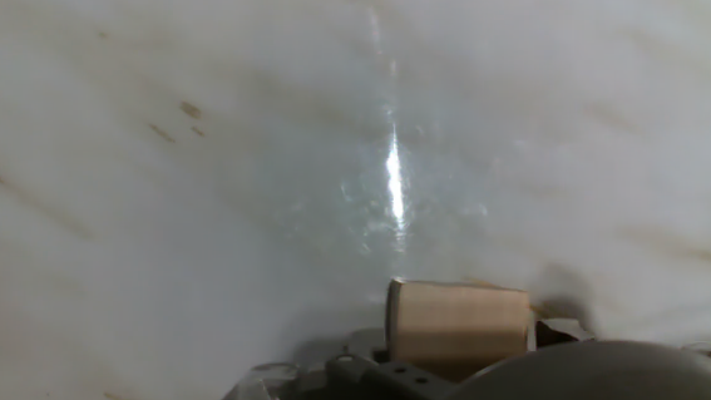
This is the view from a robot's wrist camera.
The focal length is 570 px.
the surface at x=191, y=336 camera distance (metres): 0.256
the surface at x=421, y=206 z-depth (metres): 0.261
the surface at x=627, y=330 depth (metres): 0.256
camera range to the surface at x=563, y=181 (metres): 0.262
